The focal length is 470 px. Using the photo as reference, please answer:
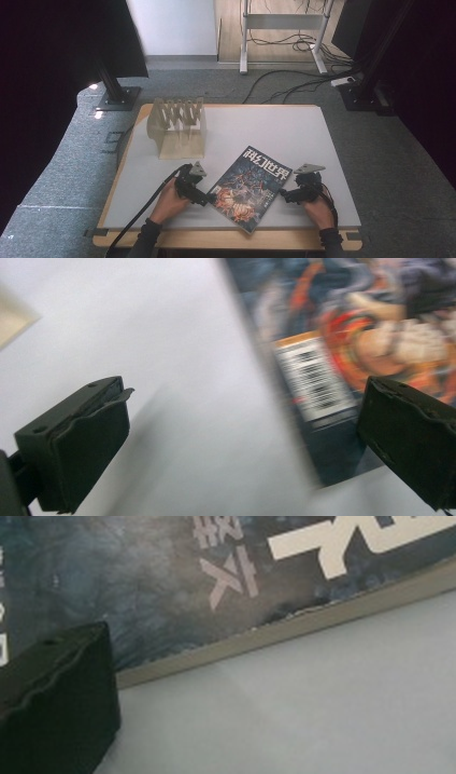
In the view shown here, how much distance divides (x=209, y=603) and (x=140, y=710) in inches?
1.08

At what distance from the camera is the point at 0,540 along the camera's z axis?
12.6cm

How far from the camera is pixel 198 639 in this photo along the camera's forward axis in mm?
105

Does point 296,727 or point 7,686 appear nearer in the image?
point 7,686

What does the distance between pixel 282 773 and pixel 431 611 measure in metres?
0.051

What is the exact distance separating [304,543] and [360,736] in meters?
0.046

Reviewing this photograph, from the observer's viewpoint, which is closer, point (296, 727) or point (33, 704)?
point (33, 704)

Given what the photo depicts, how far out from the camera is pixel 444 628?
0.104 metres

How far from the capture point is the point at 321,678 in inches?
4.21

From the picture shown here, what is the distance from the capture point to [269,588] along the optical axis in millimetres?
105

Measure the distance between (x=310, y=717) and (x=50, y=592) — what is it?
61mm

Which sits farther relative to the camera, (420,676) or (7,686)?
(420,676)

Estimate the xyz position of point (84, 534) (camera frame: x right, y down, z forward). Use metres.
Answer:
(-0.031, -0.025, 0.108)

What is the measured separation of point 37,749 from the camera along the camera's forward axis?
0.071 m

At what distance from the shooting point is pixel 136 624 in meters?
0.095

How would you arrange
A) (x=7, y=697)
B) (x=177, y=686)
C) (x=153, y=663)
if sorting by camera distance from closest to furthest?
1. (x=7, y=697)
2. (x=153, y=663)
3. (x=177, y=686)

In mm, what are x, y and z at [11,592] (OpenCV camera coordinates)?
(-48, -12, 115)

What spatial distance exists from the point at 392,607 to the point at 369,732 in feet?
0.099

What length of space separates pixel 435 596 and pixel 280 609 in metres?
0.039

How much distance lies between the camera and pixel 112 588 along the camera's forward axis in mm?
99

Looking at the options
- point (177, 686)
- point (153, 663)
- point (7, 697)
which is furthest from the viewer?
point (177, 686)

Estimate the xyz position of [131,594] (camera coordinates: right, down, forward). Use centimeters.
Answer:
(-1.9, -1.0, 9.7)

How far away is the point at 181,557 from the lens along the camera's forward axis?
10.2 centimetres
